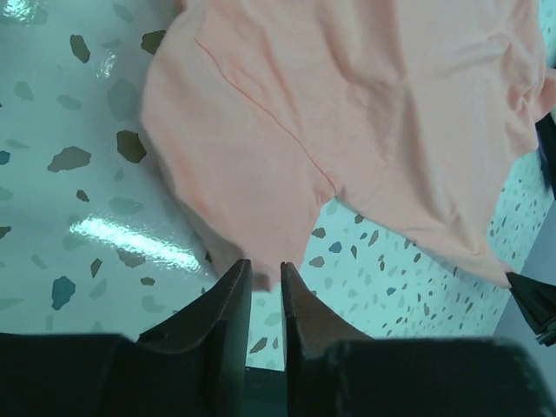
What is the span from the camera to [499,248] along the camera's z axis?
616 millimetres

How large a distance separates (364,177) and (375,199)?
0.110ft

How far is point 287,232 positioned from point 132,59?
0.170m

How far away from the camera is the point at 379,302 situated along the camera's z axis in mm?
421

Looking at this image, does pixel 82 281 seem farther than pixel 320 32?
No

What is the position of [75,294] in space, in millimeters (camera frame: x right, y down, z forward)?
(-131, 52, 211)

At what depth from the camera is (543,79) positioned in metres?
0.531

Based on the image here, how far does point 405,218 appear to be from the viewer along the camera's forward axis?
0.403 metres

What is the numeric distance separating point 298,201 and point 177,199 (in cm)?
10.8

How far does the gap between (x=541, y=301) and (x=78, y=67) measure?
0.594 meters

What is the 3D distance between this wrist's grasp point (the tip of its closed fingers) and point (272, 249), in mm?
131

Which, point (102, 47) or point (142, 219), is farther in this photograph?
point (142, 219)

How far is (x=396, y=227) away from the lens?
15.62 inches

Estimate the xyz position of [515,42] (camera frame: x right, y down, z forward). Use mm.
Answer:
(319, -233, 461)

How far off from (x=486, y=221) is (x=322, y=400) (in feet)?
2.013

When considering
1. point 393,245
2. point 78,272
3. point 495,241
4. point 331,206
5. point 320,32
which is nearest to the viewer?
point 78,272

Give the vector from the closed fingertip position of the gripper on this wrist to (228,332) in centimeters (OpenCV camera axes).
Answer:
(-0.5, 0.3, -7.0)

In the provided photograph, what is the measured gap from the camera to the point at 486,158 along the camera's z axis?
1.633ft

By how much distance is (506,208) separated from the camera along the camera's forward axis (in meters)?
0.591

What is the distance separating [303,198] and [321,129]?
6.3 cm

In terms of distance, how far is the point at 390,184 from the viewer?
375 millimetres

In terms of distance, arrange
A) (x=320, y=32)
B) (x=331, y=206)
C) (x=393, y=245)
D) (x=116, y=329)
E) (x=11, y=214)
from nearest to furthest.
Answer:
(x=11, y=214), (x=116, y=329), (x=320, y=32), (x=331, y=206), (x=393, y=245)

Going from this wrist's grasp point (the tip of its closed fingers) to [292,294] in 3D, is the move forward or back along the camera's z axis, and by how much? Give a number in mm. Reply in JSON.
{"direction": "back", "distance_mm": 46}

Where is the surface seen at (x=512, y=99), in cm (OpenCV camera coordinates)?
(34.0, -16.7, 49.9)

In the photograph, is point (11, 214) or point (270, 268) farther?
point (270, 268)

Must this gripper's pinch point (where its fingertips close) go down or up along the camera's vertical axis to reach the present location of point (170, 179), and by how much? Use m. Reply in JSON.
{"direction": "up", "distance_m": 0.045}

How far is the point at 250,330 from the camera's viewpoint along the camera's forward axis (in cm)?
30.6
